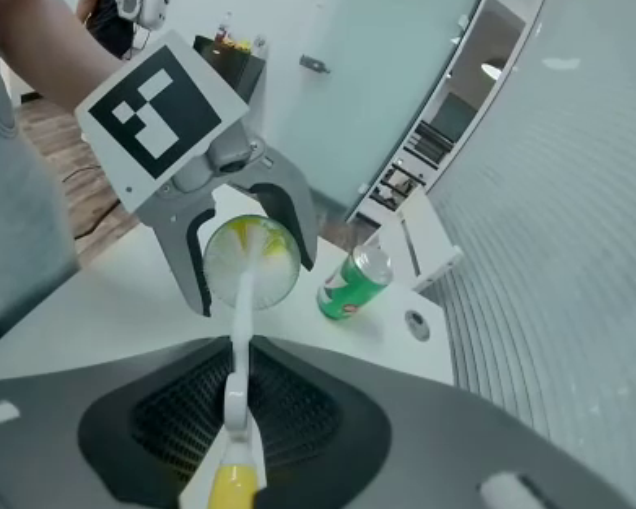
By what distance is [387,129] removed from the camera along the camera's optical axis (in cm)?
176.7

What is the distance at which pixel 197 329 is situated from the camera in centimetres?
26.5

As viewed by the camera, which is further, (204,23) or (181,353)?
(204,23)

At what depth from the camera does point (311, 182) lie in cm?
212.2

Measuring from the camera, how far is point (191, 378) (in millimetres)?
74

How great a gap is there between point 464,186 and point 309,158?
142.3 centimetres

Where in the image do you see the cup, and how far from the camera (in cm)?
(241,261), 17.2 cm

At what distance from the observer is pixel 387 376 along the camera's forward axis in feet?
0.258

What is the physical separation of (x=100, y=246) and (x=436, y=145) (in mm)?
2588

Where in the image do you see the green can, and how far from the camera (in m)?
[348, 287], 0.336 m

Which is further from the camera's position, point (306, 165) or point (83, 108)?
point (306, 165)

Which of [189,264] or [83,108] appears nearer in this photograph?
[83,108]

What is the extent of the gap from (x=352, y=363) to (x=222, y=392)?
58 millimetres

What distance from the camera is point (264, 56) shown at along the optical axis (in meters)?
1.468

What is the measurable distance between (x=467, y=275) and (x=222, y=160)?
27.06 inches

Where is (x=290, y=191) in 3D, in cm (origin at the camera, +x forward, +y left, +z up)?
(18.7, 2.0, 4.9)

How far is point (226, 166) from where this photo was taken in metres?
0.138

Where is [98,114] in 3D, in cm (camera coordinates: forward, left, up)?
(7.3, 10.0, 6.5)

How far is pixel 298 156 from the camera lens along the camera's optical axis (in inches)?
77.75
